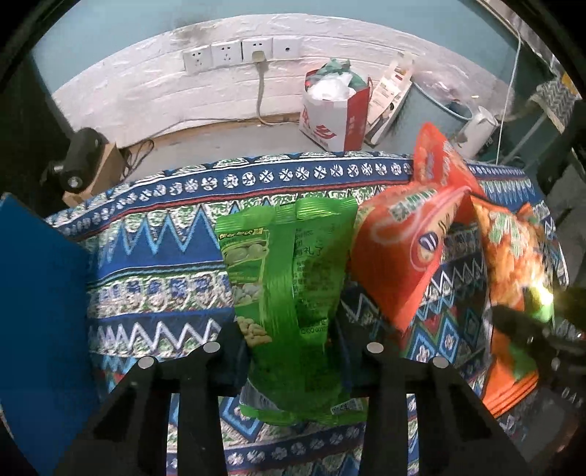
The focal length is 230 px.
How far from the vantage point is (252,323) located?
0.088 metres

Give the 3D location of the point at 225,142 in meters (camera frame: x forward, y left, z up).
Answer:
(0.673, 0.219, 0.347)

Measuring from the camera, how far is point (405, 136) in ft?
2.110

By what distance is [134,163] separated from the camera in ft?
2.070

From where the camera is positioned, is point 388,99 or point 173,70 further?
point 388,99

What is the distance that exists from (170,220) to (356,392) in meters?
0.156

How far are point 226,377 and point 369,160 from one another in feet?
0.613

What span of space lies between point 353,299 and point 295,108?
732 mm

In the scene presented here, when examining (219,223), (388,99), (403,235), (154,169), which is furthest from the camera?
(154,169)

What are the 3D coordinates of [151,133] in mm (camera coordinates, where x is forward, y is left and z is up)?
(620, 506, 408)

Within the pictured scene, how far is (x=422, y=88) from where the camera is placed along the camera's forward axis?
0.447 m

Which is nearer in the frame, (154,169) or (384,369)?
(384,369)

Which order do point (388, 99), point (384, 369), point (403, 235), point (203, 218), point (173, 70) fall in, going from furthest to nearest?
1. point (388, 99)
2. point (173, 70)
3. point (203, 218)
4. point (403, 235)
5. point (384, 369)

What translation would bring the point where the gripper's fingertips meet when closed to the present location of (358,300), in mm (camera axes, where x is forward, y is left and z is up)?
(26, -49, -5)

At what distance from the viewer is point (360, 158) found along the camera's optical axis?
0.580 feet

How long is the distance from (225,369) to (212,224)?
0.358ft

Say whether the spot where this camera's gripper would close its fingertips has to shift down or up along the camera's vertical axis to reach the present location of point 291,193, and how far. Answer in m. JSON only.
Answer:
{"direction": "up", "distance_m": 0.075}

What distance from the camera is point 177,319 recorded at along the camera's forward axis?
5.01 inches

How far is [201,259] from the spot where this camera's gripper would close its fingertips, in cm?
6.8

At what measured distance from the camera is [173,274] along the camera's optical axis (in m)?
0.137

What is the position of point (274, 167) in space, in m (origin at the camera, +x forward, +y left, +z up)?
(0.166, 0.013, 0.061)

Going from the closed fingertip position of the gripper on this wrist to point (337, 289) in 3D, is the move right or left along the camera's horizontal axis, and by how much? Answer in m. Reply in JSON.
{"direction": "right", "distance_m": 0.021}

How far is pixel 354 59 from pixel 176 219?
2.327 feet

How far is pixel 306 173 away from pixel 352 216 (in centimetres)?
8.0

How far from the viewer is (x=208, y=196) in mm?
157

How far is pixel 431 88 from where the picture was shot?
16.72 inches

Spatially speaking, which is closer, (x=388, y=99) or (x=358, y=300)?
(x=358, y=300)
